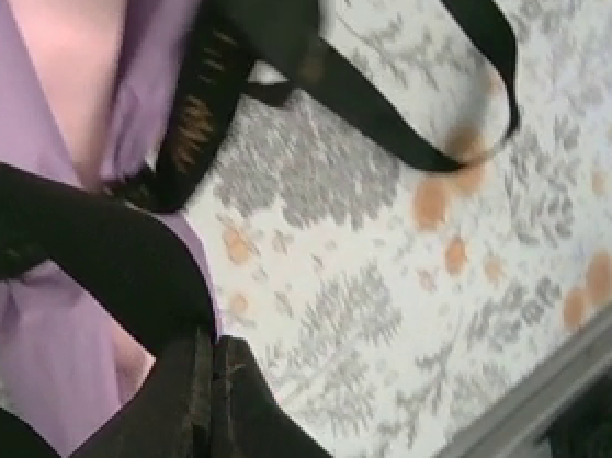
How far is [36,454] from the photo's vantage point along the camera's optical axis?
11.36 inches

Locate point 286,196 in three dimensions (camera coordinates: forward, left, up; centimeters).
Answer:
(40.1, 1.0, 1.5)

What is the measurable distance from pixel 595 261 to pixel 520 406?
12.8 cm

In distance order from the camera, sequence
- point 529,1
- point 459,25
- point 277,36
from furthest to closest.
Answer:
point 529,1 > point 459,25 > point 277,36

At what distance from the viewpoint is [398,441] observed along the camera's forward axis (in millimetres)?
467

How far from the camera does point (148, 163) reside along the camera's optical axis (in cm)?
29.9

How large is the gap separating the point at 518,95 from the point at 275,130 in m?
0.207

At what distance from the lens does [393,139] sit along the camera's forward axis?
45.4 cm

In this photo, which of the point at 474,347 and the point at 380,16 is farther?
the point at 474,347

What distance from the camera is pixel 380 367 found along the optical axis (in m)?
0.455

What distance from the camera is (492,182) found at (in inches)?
20.64

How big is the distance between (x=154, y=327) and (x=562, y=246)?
1.588ft

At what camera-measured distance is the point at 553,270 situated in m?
0.578

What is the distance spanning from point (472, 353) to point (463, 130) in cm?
13.0

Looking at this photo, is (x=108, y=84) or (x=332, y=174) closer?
(x=108, y=84)

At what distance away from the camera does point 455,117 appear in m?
0.495

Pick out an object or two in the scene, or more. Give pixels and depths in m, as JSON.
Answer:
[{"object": "ribbon", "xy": [71, 246], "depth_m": 0.153}]

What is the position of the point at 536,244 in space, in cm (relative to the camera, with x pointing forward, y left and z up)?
(56.1, -14.3, -1.0)
